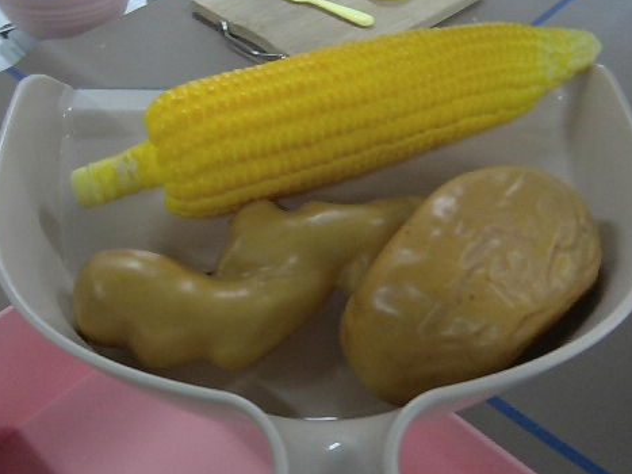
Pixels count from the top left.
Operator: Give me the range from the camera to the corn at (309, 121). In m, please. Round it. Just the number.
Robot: 0.20
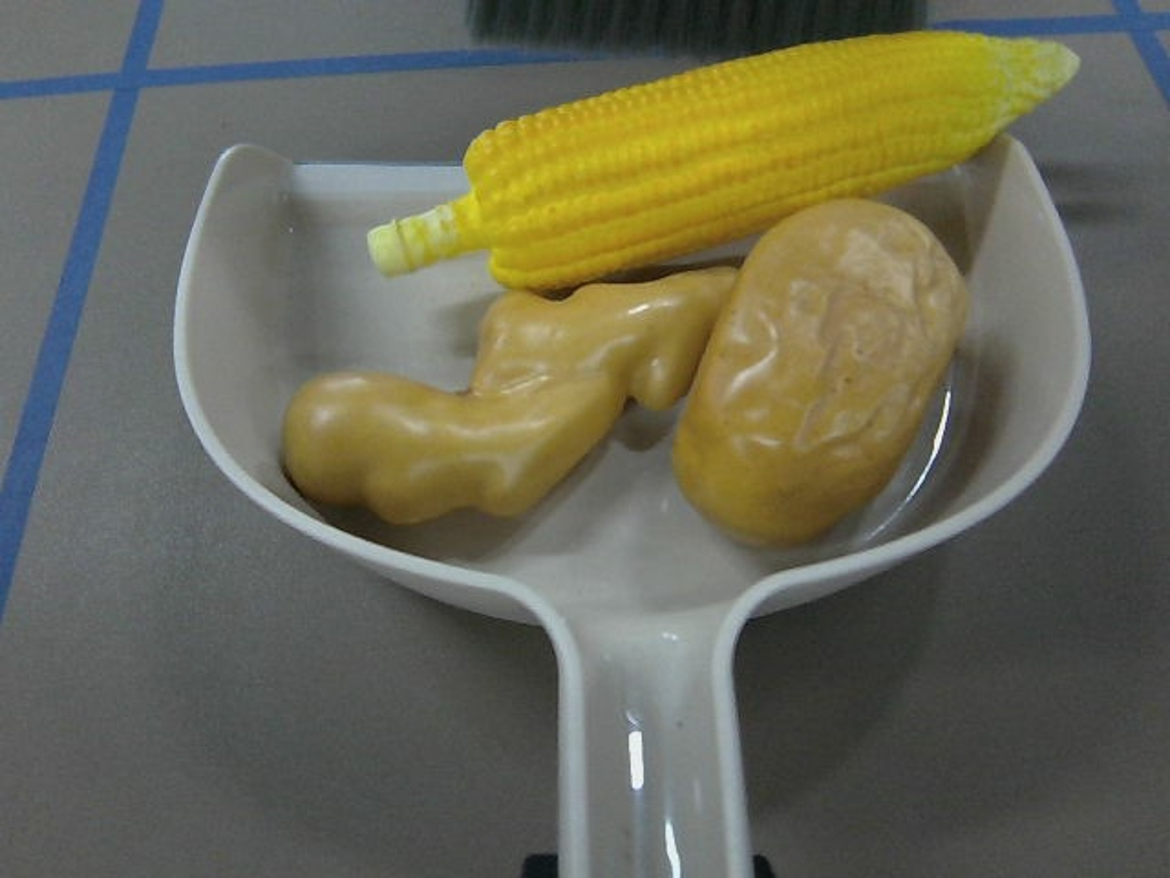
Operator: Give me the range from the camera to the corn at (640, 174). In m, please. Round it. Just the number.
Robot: 0.22
